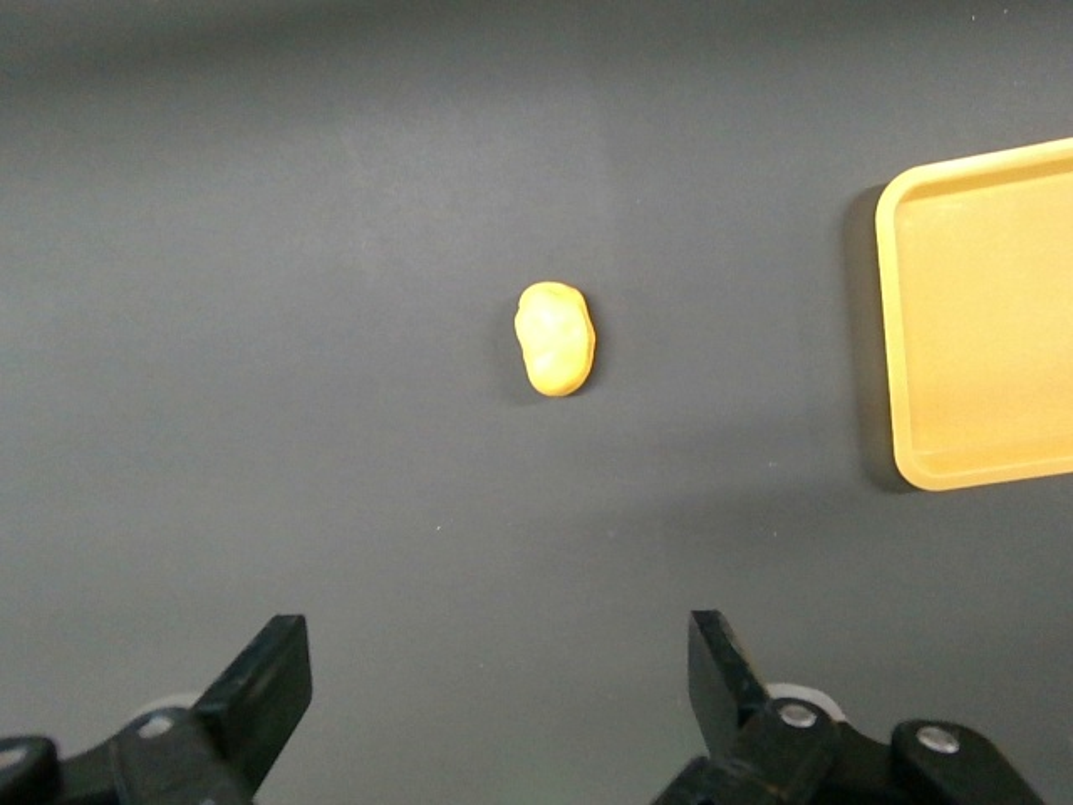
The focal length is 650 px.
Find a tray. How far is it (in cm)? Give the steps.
Location: (974, 233)
Endpoints: (974, 156), (974, 483)
Apparent size = 483 - 156 = 327 px
Real size ≈ 26.0 cm
Depth = focal length × real size / apparent size = 650 × 26.0 / 327 = 51.7 cm
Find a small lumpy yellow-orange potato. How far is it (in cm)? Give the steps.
Location: (554, 326)
Endpoints: (542, 283), (571, 393)
Apparent size = √((571 - 542)² + (393 - 283)²) = 114 px
Real size ≈ 9.3 cm
Depth = focal length × real size / apparent size = 650 × 9.3 / 114 = 53.0 cm
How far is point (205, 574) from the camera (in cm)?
63.3
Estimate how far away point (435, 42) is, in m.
0.53
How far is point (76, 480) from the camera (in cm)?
62.3
